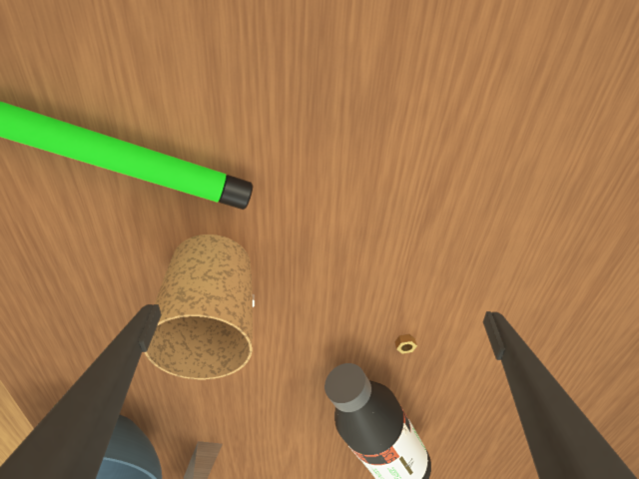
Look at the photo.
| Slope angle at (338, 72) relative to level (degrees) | 0 |
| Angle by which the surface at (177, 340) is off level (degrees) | 88 |
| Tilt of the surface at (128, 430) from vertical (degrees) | 36 |
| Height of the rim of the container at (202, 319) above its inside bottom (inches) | 2 |
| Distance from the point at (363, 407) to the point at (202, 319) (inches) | 5 |
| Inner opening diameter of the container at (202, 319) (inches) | 2 |
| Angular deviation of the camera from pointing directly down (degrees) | 41 |
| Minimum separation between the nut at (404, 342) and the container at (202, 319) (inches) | 5 |
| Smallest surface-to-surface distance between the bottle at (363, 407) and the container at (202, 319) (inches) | 4 |
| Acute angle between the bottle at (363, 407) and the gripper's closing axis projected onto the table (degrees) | 67 |
